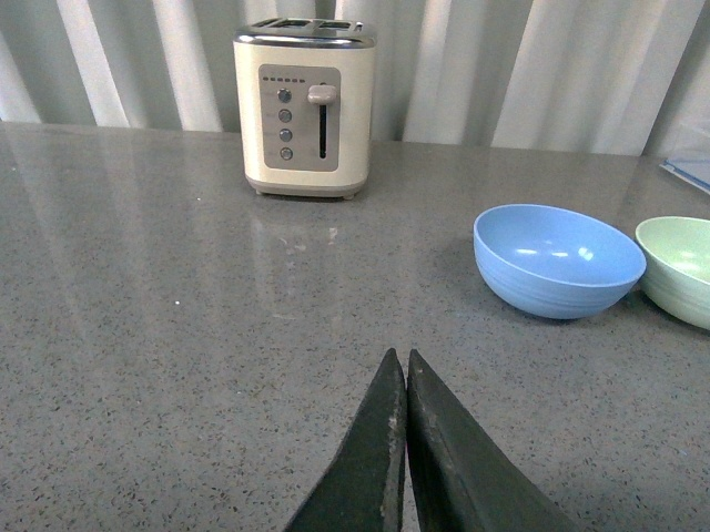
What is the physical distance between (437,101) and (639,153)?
0.369 metres

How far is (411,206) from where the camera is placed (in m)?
0.540

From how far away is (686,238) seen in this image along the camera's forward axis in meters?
0.412

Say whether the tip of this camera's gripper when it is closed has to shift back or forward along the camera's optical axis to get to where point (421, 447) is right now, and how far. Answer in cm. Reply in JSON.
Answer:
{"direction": "back", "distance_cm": 2.1}

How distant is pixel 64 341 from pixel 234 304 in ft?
0.404

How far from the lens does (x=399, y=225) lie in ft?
1.623

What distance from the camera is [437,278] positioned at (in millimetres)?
407

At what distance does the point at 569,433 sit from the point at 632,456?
35mm

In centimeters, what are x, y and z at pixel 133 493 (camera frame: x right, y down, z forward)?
(-11.5, 11.5, 22.7)

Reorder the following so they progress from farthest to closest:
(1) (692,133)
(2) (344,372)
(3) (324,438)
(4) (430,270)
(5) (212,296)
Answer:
(1) (692,133)
(4) (430,270)
(5) (212,296)
(2) (344,372)
(3) (324,438)

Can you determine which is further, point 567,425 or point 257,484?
point 567,425

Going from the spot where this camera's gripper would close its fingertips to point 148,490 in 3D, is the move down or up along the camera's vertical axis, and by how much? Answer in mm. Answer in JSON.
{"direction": "down", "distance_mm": 92}

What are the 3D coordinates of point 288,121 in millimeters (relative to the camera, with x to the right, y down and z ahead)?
(-71, -163, 475)

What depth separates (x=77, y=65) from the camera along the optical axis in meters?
0.739

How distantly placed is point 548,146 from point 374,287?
1.828 ft

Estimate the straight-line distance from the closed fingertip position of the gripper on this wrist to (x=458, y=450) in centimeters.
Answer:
3.4

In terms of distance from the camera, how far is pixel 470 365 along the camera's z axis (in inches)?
12.40

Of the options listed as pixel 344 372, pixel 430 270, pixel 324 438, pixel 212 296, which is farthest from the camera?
pixel 430 270

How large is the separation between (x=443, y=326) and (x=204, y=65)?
621mm

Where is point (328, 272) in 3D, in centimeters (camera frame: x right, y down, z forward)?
(-2.4, -0.1, 41.0)

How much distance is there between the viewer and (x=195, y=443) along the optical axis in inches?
9.96

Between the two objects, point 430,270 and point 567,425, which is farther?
point 430,270

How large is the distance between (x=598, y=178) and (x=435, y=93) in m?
0.288

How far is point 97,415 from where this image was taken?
0.874 ft

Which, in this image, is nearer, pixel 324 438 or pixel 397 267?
pixel 324 438

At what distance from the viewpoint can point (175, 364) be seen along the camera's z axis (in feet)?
1.000

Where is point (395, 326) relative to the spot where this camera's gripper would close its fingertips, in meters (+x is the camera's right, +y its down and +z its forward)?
(0.023, 0.021, 0.247)
